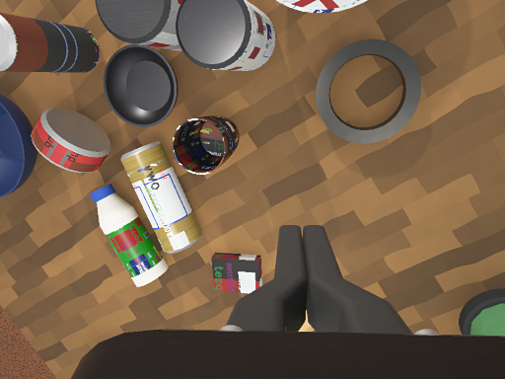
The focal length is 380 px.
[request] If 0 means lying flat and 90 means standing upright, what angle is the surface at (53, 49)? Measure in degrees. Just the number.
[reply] 90
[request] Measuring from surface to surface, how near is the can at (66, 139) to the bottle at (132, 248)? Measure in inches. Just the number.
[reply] 0.9
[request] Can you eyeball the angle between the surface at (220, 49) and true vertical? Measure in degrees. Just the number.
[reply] 90
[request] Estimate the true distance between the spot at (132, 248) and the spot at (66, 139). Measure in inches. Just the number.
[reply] 6.1
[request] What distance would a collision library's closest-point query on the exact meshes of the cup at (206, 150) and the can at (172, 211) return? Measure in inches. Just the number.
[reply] 1.5
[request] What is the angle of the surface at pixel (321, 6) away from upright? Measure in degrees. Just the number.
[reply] 31
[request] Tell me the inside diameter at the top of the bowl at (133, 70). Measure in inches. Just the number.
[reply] 3.5
